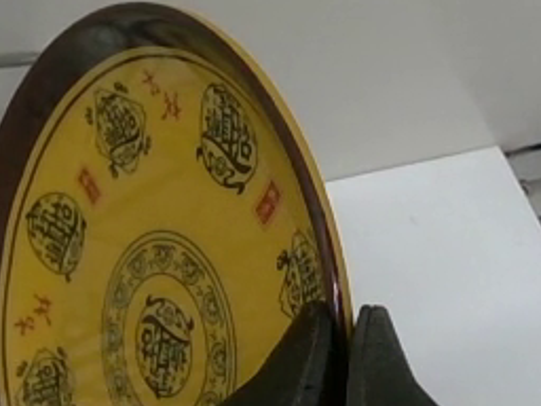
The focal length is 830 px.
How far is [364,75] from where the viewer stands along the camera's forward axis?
39.6 centimetres

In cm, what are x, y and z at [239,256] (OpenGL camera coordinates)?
(-0.6, -1.1, -16.4)

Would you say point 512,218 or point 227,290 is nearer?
point 227,290

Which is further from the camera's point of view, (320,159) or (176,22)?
(320,159)

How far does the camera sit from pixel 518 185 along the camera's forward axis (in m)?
0.550

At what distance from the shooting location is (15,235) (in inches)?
8.26

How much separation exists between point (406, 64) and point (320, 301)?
0.280 meters

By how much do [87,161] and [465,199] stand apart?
36.3cm

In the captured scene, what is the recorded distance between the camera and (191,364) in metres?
0.176

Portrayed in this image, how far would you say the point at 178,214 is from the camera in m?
0.176

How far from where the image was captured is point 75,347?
200 millimetres

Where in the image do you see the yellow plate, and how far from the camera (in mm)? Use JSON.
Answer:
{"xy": [159, 278], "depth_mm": 181}

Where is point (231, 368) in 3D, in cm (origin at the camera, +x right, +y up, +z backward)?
(-0.7, -3.3, -16.8)

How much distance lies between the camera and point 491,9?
1.250 feet

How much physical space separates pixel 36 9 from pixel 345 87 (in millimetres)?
163

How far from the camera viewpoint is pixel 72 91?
0.637 feet

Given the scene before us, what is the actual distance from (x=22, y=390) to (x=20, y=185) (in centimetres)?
5.0

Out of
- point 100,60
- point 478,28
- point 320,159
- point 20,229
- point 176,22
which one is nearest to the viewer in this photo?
point 176,22
